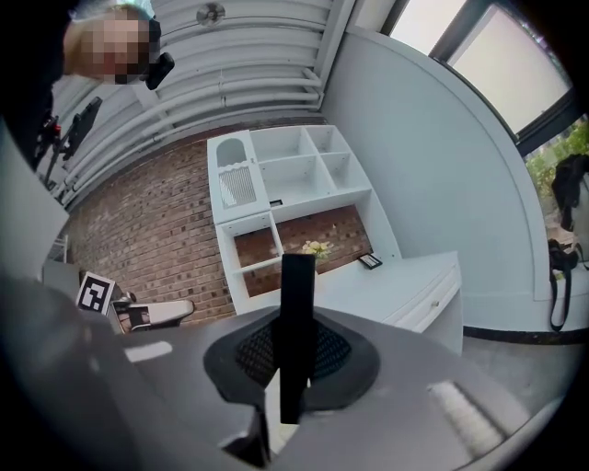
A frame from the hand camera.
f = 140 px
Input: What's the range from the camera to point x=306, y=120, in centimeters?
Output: 136.5 centimeters or so.
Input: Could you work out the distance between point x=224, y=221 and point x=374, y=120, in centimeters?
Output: Straight line: 133.7 centimeters.
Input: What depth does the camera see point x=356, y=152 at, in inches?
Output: That's 45.5 inches.
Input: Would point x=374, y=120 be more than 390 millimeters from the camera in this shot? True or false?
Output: true
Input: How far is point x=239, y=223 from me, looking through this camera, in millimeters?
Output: That's 683 millimeters.
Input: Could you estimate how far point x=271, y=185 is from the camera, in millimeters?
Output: That's 984 millimeters.
